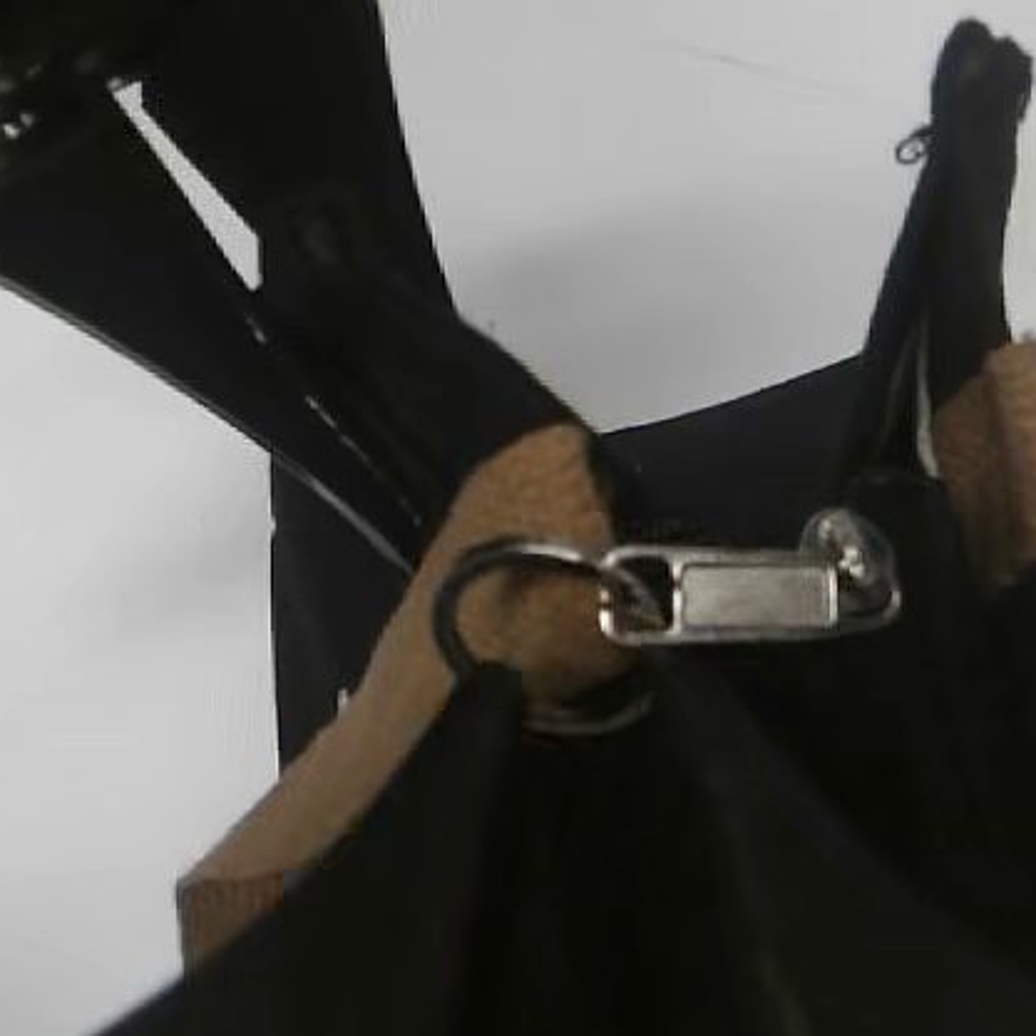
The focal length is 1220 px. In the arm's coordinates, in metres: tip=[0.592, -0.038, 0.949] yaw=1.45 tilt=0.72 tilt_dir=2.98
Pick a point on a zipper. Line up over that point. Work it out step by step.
Zipper: at (741, 597)
Going straight down, the gripper lands at: (595, 762)
Gap right in the image: about 0.013 m
Gap up in the image: about 0.014 m
Image right, in the arm's axes = (cos(yaw), sin(yaw)) = (cos(1.45), sin(1.45)) = (0.121, 0.993)
Image up, in the arm's axes = (-sin(yaw), cos(yaw)) = (-0.993, 0.121)
Move = gap right * image right + gap up * image up = 0.013 * (0.121, 0.993) + 0.014 * (-0.993, 0.121) = (-0.012, 0.015) m
New position = tip + move = (0.592, -0.038) + (-0.012, 0.015) = (0.580, -0.023) m
Length of the move = sqrt((-0.012)^2 + 0.015^2) = 0.019 m
Lined up before moving (within 0.02 m)? 0.019 < 0.02, so yes
